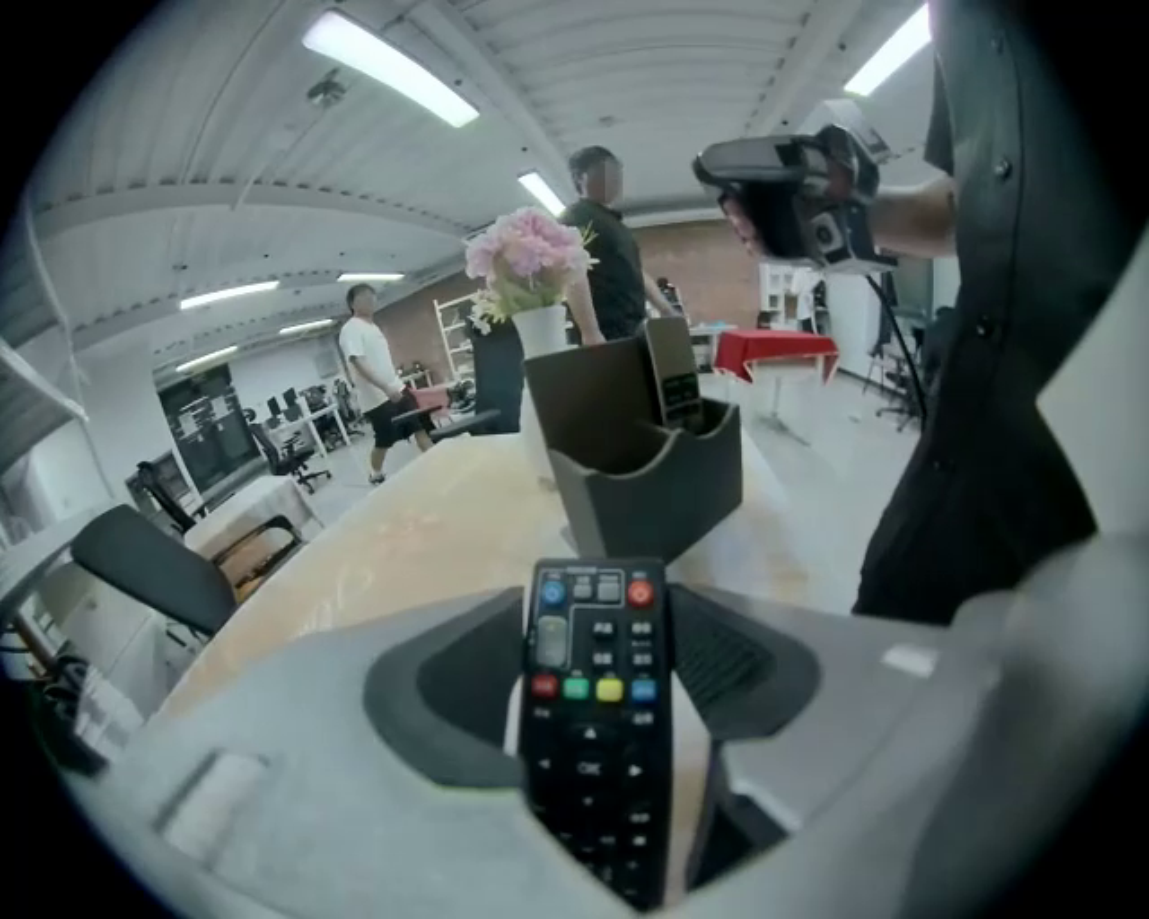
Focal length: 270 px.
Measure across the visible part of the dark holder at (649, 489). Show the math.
True size ~ 17.3 cm
Edge pixels: (617, 342), (678, 554)
Size in the image = sqrt((678 - 617)**2 + (554 - 342)**2) = 221 px
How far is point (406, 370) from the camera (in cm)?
518.3
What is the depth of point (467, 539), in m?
0.27
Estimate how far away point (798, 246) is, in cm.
16.3
